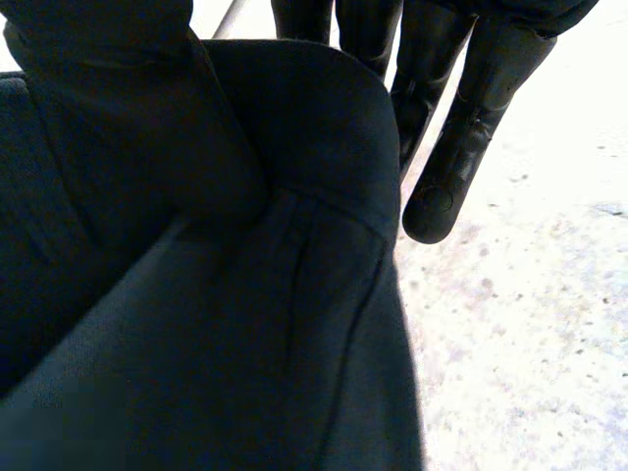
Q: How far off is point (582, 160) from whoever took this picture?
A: 22.0 inches
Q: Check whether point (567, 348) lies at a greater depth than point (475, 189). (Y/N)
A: N
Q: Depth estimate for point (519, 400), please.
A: 20.3 inches
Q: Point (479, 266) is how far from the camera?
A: 22.7 inches
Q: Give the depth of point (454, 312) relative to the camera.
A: 22.6 inches
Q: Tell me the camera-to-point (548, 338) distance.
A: 20.5 inches
